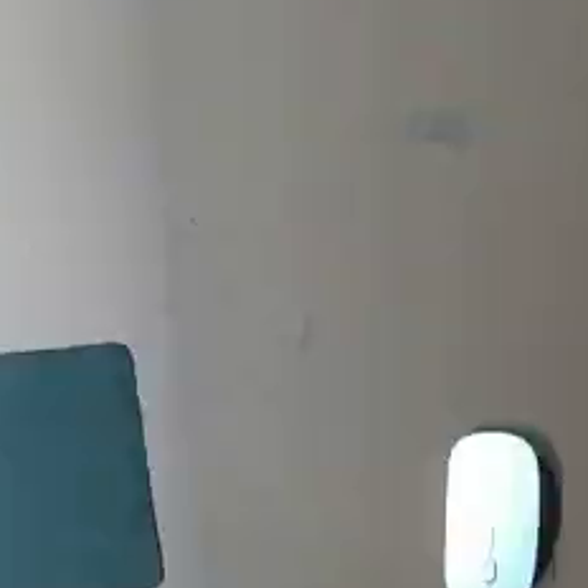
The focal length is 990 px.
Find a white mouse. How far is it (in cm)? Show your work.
Position in the image: (492, 492)
Edges: (448, 517), (542, 521)
Span in the image = √((542 - 448)² + (521 - 517)²) = 94 px
True span ≈ 5.8 cm
Depth = focal length · true span / span in the image = 990 · 5.8 / 94 = 61.1 cm
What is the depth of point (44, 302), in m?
0.617
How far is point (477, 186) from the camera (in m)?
0.602
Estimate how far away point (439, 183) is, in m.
0.602
